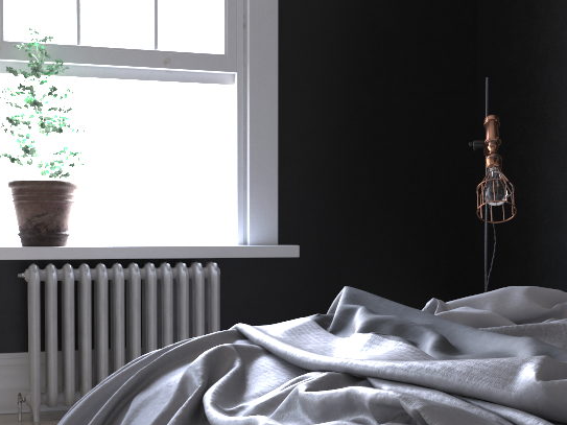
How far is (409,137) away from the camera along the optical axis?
230 inches

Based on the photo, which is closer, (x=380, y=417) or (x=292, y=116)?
(x=380, y=417)

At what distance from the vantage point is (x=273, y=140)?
5.38 meters

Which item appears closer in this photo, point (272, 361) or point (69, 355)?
point (272, 361)

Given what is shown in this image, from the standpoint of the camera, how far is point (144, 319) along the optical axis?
505cm

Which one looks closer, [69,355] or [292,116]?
[69,355]

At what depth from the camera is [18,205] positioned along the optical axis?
4.80 m

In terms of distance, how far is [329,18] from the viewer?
5667mm

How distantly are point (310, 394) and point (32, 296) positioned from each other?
129 inches

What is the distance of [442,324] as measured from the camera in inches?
96.4

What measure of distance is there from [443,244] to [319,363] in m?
4.00

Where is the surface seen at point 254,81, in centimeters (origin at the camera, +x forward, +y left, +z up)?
(535, 17, 75)

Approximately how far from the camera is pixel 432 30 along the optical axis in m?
5.90

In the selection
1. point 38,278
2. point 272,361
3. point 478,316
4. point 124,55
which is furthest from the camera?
point 124,55

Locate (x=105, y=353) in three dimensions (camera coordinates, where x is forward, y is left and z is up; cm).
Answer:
(479, 93, -74)

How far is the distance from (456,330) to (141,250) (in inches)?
112

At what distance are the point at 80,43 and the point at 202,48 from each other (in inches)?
26.9

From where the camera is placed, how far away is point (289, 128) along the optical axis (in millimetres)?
5568

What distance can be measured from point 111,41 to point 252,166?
105 centimetres

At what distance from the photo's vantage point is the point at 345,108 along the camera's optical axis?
569cm

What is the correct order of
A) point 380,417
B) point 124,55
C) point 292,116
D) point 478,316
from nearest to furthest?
point 380,417, point 478,316, point 124,55, point 292,116

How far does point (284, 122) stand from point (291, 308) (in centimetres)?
111

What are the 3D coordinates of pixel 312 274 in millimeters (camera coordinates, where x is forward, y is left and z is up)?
(5598, -176, -374)
